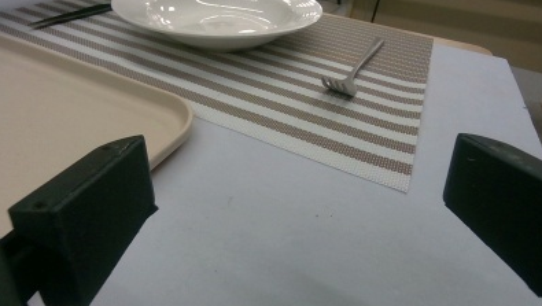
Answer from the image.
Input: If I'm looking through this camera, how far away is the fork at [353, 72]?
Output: Along the camera's viewing axis, the fork at [353, 72] is 11.0 in out.
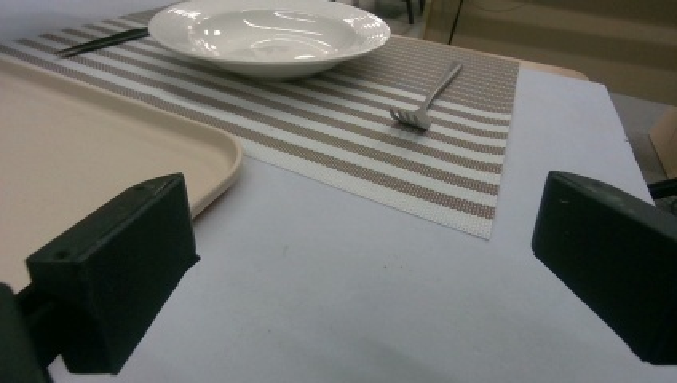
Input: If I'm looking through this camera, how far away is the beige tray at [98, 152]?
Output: Along the camera's viewing axis, the beige tray at [98, 152] is 8.1 in out.
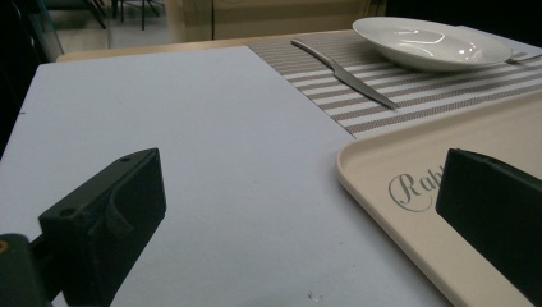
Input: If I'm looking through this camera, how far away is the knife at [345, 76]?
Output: Along the camera's viewing axis, the knife at [345, 76] is 13.9 in out.
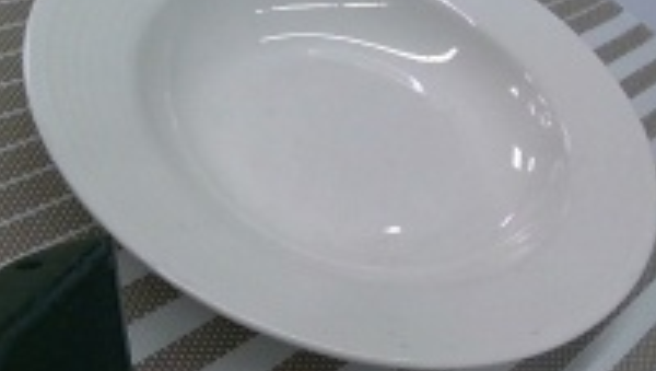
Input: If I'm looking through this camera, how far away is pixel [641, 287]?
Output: Along the camera's viewing axis, pixel [641, 287] is 10.3 in out.
